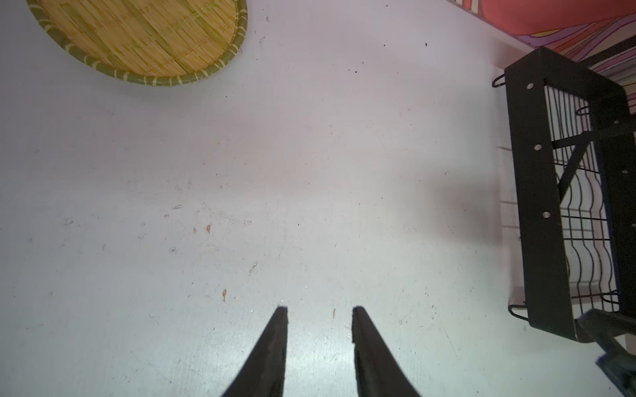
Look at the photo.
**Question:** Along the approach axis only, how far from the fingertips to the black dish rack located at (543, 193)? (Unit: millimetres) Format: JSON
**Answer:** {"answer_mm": 223}

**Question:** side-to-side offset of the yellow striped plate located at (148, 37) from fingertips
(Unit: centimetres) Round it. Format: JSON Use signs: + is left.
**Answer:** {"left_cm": 17}

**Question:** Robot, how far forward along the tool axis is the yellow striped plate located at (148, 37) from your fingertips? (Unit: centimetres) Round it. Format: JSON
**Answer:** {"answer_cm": 20}

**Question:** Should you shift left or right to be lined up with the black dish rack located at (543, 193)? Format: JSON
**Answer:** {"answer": "right"}

